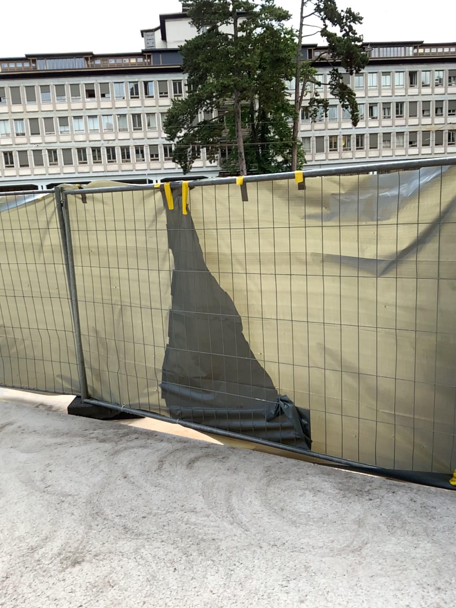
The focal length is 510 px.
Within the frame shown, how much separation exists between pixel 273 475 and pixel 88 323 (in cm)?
235

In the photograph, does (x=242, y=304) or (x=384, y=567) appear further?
(x=242, y=304)

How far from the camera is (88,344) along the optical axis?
179 inches

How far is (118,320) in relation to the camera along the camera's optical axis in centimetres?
436

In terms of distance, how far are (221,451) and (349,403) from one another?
90 centimetres

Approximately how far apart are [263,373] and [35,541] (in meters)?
1.77

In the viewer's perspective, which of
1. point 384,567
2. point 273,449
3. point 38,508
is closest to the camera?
point 384,567

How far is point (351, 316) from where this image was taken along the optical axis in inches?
124

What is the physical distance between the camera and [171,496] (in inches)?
111

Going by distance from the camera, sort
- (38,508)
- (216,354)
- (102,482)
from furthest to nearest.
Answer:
(216,354), (102,482), (38,508)

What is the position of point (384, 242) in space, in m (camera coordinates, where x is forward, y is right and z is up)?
(2.84, 0.87, 0.34)

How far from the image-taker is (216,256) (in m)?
3.56

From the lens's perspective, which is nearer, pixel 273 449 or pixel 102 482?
pixel 102 482

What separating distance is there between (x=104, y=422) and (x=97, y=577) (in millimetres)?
1877

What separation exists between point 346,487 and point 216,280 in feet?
5.30

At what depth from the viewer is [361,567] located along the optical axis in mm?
2143

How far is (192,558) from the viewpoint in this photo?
2.28 meters

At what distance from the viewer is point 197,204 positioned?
11.4 ft

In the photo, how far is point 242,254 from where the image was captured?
3.46 meters

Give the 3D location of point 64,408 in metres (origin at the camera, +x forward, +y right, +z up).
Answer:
(4.45, -1.45, -0.93)

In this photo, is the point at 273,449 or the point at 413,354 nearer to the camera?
the point at 413,354

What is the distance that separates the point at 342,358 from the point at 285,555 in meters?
1.37

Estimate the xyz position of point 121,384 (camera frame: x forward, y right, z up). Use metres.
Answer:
(4.34, -0.92, -0.71)
